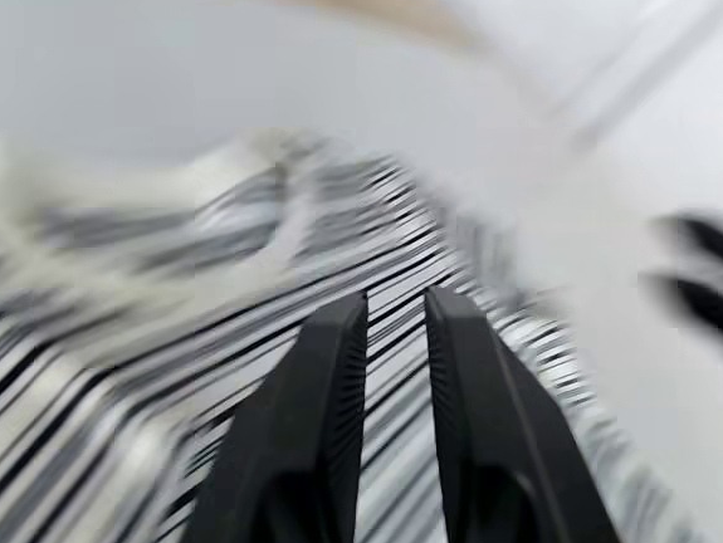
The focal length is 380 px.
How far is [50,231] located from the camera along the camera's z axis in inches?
6.53

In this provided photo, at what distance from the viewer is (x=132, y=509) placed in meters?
0.131

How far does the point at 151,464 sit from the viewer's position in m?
0.141

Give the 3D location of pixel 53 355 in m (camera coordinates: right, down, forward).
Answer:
(-0.116, 0.032, 0.145)

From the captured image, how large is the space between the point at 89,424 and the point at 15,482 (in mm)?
25

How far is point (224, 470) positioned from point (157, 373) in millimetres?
123

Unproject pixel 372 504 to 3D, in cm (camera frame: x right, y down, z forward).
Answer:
(0.5, 10.4, 16.5)

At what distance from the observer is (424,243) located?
28.2 cm

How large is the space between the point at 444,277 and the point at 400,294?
0.046m

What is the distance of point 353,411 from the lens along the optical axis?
7.1cm

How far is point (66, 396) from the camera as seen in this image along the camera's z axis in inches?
5.52

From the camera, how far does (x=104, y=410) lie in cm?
14.4

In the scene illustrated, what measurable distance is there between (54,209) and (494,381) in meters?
0.196

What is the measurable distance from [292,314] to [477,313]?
138 millimetres

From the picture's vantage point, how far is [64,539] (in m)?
0.119

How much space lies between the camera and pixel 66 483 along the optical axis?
0.417ft

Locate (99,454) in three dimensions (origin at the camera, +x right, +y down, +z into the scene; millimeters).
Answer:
(-93, 65, 136)

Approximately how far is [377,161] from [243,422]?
272mm
